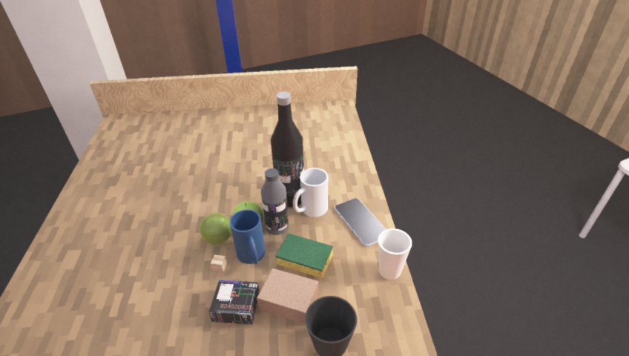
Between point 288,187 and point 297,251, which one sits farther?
point 288,187

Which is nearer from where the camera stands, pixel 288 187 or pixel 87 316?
pixel 87 316

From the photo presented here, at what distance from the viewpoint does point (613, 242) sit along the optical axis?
2011 millimetres

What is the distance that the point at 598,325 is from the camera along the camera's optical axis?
1678 millimetres

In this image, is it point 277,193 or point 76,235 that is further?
point 76,235

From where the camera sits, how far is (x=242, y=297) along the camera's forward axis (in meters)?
0.797

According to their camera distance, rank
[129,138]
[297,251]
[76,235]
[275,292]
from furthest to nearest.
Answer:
1. [129,138]
2. [76,235]
3. [297,251]
4. [275,292]

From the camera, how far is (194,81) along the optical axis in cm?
135.3

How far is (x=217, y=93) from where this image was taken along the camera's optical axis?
4.562ft

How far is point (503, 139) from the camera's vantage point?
269.7 centimetres

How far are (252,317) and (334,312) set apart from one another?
0.528 ft

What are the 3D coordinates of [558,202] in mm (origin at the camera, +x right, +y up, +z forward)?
(1344, -137, 2233)

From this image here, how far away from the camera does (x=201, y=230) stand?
915 millimetres

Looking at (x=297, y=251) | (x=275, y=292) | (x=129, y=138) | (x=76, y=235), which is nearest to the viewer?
(x=275, y=292)

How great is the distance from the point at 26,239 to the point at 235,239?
1811 mm

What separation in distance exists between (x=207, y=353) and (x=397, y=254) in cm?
40.3

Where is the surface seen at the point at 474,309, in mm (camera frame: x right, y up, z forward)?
(688, -566, 1742)

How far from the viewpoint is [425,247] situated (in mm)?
2008

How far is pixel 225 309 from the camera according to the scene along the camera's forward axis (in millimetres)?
777

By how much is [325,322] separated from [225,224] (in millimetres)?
316

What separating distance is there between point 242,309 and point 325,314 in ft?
0.520

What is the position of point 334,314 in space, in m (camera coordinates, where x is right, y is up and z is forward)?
(0.038, -0.257, 0.759)

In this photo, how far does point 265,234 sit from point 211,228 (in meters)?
0.134
